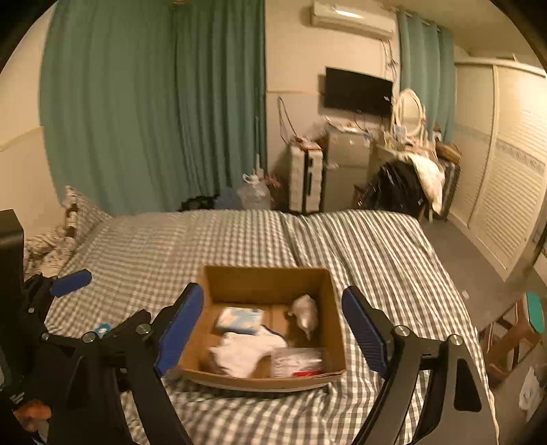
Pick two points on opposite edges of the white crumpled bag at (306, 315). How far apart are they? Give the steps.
Real size ≈ 4.6 cm
Opposite edges: (296, 324), (317, 307)
Size in pixels = √((317 − 296)² + (324 − 307)²) = 27 px
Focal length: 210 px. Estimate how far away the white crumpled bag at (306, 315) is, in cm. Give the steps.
Depth = focal length × real size / size in pixels = 210 × 4.6 / 27 = 35.8 cm
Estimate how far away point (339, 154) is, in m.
1.65
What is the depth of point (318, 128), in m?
1.87
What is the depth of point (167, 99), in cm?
152.4
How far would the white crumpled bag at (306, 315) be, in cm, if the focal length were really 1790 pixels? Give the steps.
Depth = focal length × real size / size in pixels = 1790 × 4.6 / 27 = 305.0 cm
